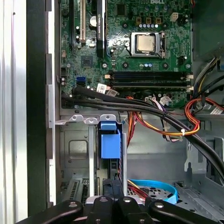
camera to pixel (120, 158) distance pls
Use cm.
About 20.9 cm from the camera.
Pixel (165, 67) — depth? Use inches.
13.8 in from the camera.
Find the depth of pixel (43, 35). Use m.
The camera is 0.180 m from pixel (43, 35).
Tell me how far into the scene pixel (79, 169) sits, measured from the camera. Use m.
Estimated at 0.345 m.
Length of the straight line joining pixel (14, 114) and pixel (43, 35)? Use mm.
Just about 216 mm.
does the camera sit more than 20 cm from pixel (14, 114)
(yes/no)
yes
